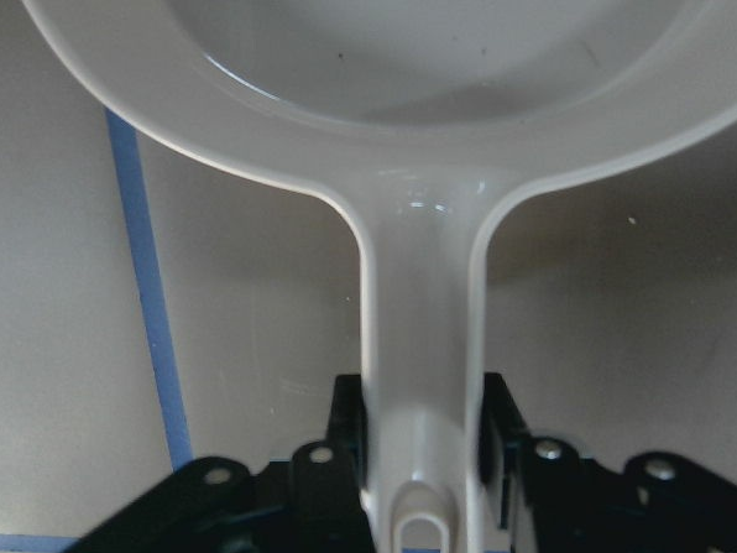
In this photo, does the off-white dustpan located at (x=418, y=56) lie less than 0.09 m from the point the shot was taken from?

no

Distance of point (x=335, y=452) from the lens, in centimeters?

11.2 cm

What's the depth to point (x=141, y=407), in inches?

9.4 in

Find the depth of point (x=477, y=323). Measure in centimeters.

14.7 cm

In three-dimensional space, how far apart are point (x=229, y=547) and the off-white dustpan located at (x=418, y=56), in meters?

0.149 m

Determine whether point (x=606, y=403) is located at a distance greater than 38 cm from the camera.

no

